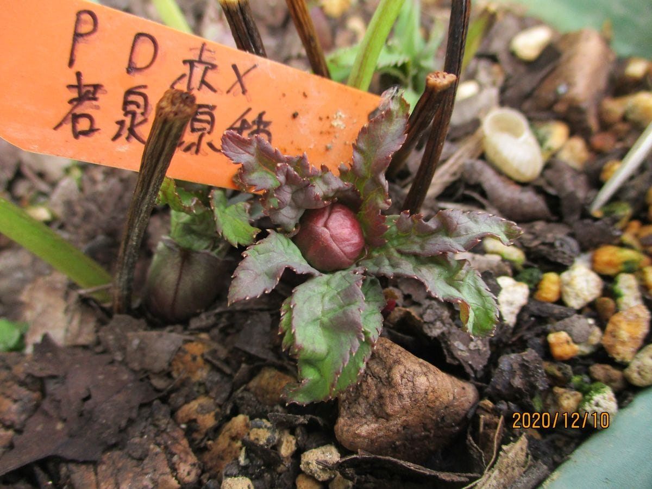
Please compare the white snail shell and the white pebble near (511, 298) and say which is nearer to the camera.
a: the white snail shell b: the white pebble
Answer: b: the white pebble
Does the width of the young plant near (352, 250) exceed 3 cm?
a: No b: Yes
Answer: b: Yes
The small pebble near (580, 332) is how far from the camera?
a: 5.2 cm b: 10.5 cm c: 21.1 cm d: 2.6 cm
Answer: b: 10.5 cm
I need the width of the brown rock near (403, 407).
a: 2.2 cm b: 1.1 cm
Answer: a: 2.2 cm
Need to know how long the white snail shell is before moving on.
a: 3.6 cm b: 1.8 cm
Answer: b: 1.8 cm
